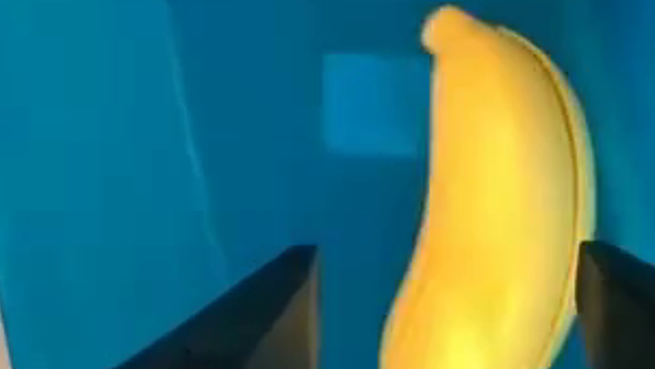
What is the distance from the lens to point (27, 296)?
0.141 m

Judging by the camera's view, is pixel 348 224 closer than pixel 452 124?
No

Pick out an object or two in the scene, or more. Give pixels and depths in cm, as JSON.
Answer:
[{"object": "yellow banana", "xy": [491, 226], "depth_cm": 13.8}, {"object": "blue tupperware", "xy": [74, 85], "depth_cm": 16.3}]

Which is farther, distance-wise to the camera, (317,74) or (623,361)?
(317,74)

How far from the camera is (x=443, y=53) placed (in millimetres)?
149

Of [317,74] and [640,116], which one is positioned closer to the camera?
[640,116]

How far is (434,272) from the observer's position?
0.143m

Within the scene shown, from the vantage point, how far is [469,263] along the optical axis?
13.9cm

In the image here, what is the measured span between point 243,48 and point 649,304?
0.450ft

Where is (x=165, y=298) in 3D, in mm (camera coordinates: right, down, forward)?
(-39, 28, 178)

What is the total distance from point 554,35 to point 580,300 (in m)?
0.082

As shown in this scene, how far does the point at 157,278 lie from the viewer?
0.176 m

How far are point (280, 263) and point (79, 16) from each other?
9.8 centimetres

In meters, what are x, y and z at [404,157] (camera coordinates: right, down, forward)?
(0.020, -0.007, 0.177)

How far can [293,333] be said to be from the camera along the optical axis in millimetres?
87

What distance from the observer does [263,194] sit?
0.631 feet

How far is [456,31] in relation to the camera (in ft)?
0.489

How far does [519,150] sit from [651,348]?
0.215ft
